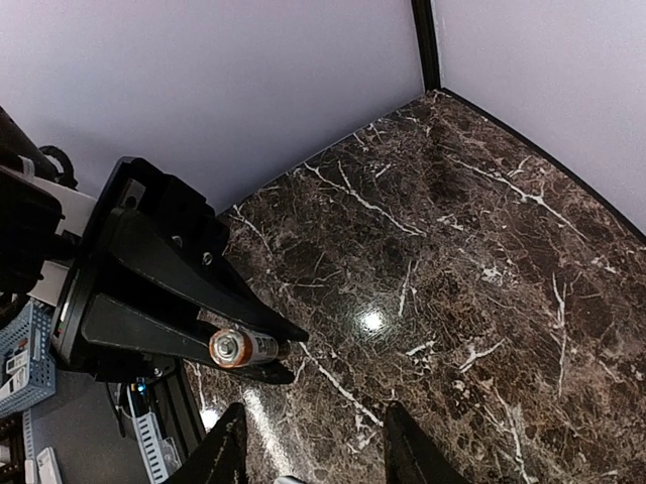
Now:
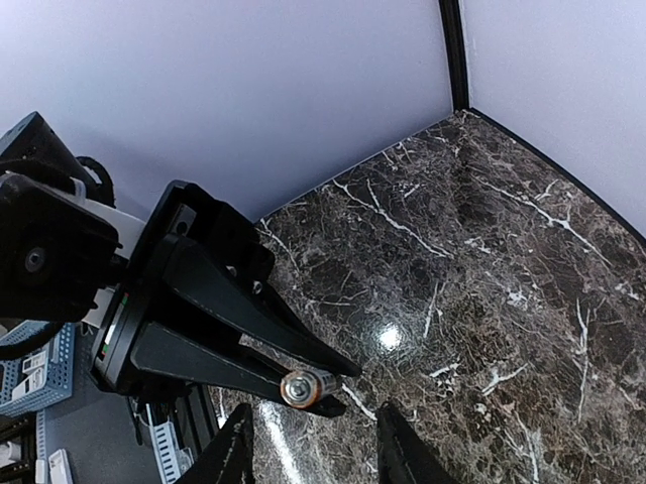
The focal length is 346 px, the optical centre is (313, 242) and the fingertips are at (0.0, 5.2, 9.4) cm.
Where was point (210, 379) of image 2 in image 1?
[156, 348]
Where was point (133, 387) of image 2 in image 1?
[88, 363]
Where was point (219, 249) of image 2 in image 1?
[169, 222]
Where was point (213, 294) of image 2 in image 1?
[156, 263]
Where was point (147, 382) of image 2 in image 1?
[102, 358]
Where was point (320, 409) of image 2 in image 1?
[263, 375]
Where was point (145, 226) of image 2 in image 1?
[96, 203]
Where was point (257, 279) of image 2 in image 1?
[208, 251]
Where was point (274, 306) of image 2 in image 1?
[222, 274]
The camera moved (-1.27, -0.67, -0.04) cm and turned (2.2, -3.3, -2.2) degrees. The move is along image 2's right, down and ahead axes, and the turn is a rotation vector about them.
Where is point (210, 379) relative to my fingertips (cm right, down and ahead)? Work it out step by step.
In image 1: (156, 348)
Lens distortion: too large to triangulate
Depth by eye ≈ 11.2 cm
Right of the camera ≈ -3.6 cm
Down from the camera ≈ 4.8 cm
From the fingertips = (right, down, depth) - fingertips = (-3.6, 4.8, 11.2) - (0.0, 5.2, 9.4) = (-3.6, -0.4, 1.8) cm
If I closed now, would that point be between the fingertips? no
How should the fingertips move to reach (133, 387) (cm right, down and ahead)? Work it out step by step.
In image 1: (88, 363)
Lens distortion: too large to triangulate
Depth by eye ≈ 12.5 cm
Right of the camera ≈ -7.7 cm
Down from the camera ≈ 6.2 cm
From the fingertips = (right, down, depth) - fingertips = (-7.7, 6.2, 12.5) - (0.0, 5.2, 9.4) = (-7.7, 1.0, 3.1) cm
If I closed now, would that point be between the fingertips? no
